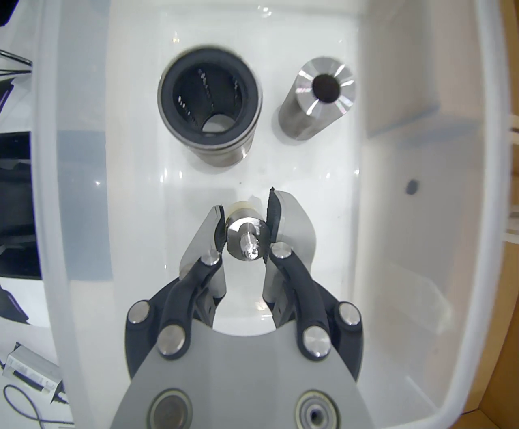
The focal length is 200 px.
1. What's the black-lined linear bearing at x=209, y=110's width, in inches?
About 2.0 in.
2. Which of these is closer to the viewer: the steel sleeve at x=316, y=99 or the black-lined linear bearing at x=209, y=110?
That would be the steel sleeve.
